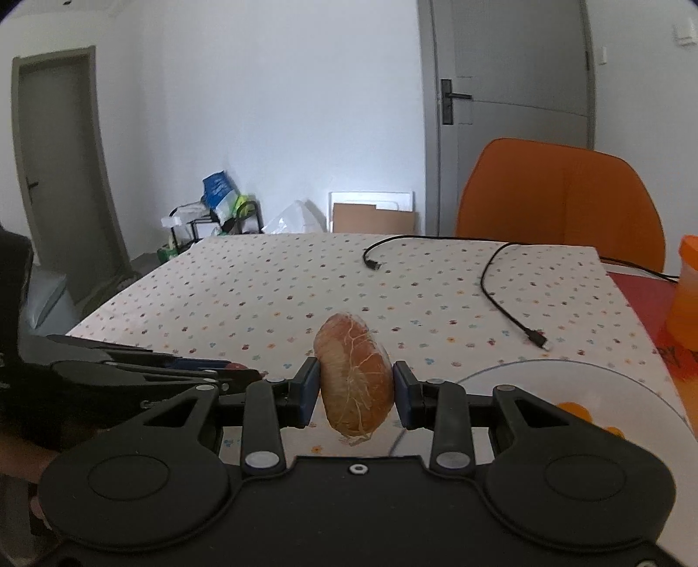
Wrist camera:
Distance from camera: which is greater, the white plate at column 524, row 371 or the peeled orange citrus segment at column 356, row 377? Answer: The white plate
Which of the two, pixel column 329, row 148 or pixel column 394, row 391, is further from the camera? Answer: Pixel column 329, row 148
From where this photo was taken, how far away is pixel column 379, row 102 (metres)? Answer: About 1.48 meters
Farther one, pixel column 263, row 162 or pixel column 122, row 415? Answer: Pixel column 263, row 162
